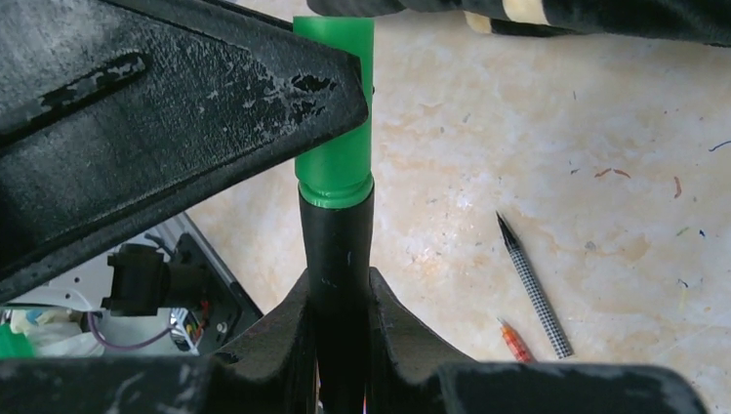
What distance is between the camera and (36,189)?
0.07 metres

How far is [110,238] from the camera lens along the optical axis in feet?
0.23

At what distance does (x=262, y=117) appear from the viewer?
0.07 meters

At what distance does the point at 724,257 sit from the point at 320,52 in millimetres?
305

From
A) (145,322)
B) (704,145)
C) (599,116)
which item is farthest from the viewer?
(145,322)

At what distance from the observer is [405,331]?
0.09m

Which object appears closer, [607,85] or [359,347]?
[359,347]

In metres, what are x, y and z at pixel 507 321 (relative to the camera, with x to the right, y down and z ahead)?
(0.112, 0.091, 0.336)

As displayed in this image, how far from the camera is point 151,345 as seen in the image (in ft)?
2.18

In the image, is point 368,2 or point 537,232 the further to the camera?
point 368,2

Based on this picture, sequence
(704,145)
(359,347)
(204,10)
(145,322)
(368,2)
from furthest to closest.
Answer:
(145,322), (368,2), (704,145), (359,347), (204,10)

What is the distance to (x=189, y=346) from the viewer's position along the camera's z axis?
0.60 m

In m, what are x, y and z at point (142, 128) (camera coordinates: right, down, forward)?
(-0.037, -0.013, 0.069)

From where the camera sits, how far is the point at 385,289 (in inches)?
4.56

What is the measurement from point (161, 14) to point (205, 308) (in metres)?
0.57

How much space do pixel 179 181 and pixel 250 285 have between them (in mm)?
498

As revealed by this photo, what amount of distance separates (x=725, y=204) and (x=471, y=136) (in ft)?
0.61

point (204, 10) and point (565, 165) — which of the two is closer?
point (204, 10)

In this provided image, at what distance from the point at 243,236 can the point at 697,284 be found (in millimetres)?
483

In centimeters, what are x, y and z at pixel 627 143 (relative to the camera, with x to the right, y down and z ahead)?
(18.8, -4.6, 30.7)

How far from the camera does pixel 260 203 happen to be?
0.56 meters

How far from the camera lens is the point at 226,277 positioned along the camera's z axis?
0.57m
